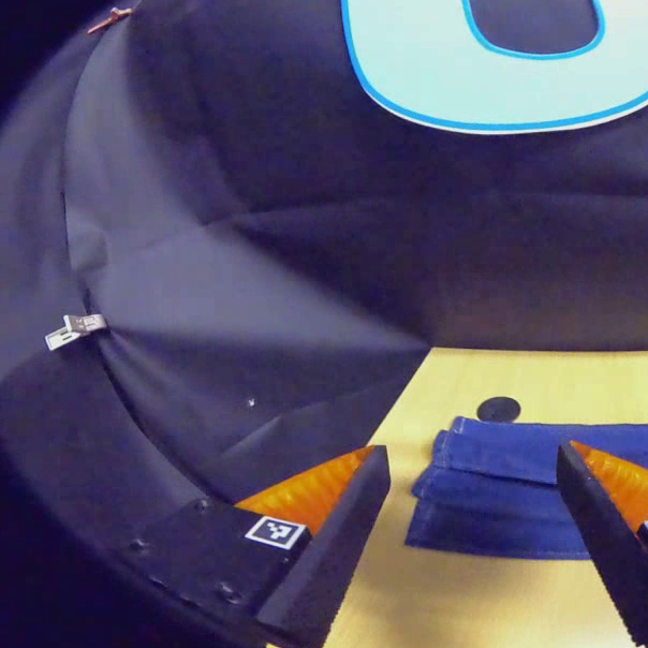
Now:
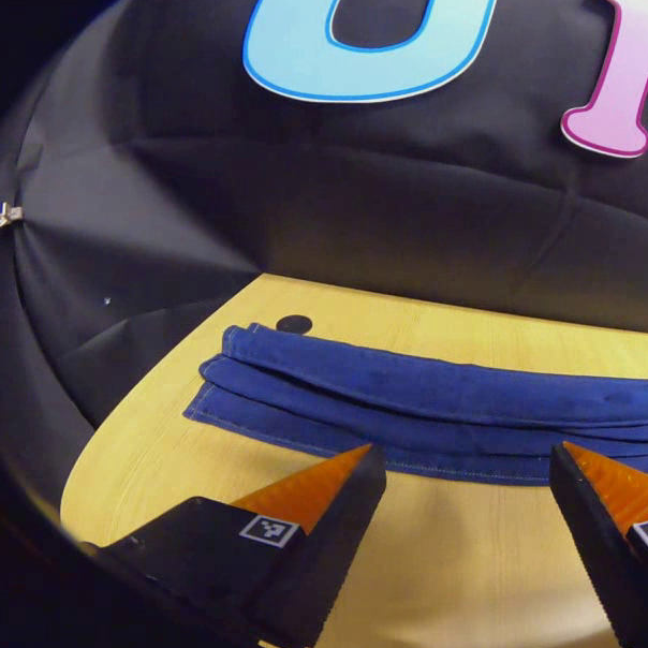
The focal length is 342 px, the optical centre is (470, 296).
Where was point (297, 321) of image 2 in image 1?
[501, 404]
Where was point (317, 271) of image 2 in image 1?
[511, 338]
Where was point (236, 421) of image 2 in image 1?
[478, 542]
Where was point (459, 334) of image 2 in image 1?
out of view
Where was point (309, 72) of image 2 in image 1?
[479, 93]
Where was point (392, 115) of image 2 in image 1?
[603, 143]
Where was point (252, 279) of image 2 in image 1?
[423, 357]
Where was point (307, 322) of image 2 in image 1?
[513, 403]
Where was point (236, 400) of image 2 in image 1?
[472, 522]
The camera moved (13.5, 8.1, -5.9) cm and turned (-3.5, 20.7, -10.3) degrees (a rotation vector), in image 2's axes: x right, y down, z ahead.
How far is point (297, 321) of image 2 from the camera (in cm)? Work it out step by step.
Match in image 1: (501, 404)
Lens distortion: too large to triangulate
Depth by eye ≈ 48.6 cm
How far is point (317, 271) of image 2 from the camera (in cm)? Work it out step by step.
Match in image 1: (511, 338)
Lens distortion: too large to triangulate
Depth by eye ≈ 55.0 cm
